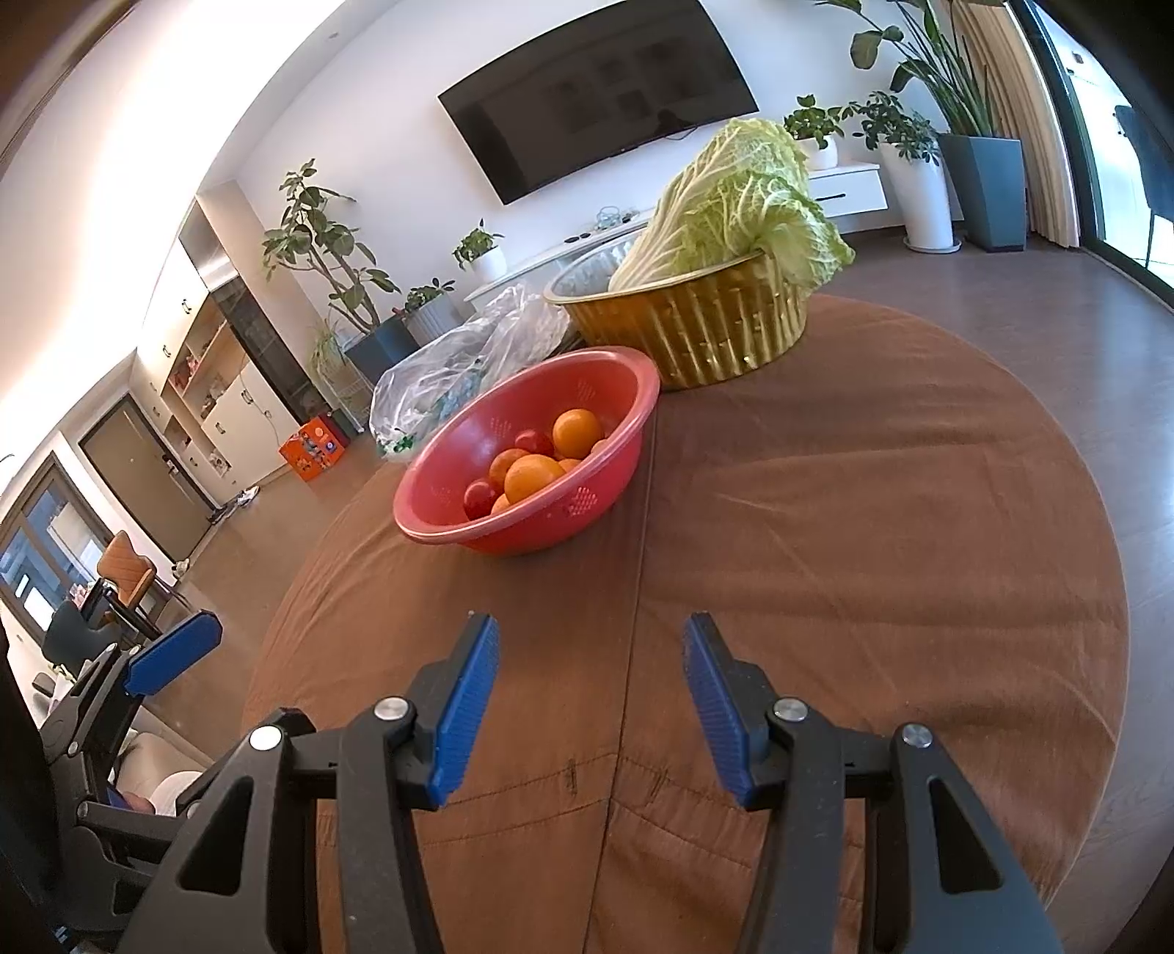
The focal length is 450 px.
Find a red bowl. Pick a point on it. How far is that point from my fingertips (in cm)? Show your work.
Where the fingertips would meet: at (592, 633), depth ~ 12.9 cm
Red bowl: at (613, 382), depth ~ 31.1 cm
Ahead = object depth - fingertip depth = 31.1 - 12.9 = 18.2 cm
Right of the fingertips ~ 1.7 cm
Down from the fingertips ~ -12.6 cm
Straight-line distance = sqrt(ahead**2 + right**2 + down**2) = sqrt(18.2**2 + 1.7**2 + (-12.6)**2) = 22.2 cm
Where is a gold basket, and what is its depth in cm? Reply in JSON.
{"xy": [719, 323], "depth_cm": 29.2}
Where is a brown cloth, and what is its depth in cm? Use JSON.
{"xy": [890, 531], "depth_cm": 17.4}
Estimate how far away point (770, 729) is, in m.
0.072
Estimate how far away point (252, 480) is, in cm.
359.4
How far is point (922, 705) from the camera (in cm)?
11.6
